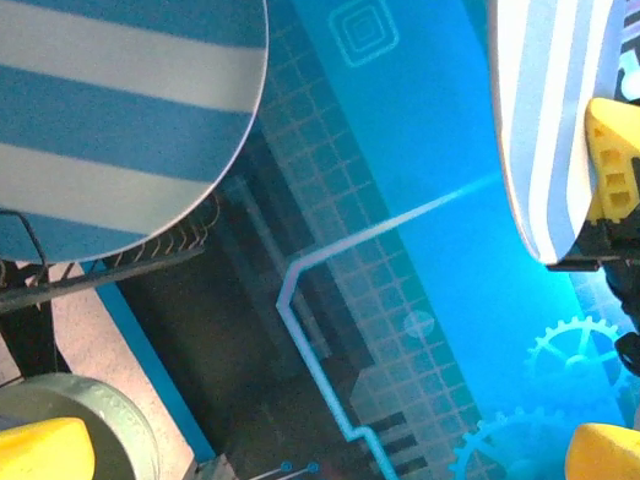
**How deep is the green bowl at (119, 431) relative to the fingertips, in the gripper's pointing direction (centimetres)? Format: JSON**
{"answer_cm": 17.7}

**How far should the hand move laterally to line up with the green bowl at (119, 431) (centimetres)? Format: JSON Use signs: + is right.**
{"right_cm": -14.6}

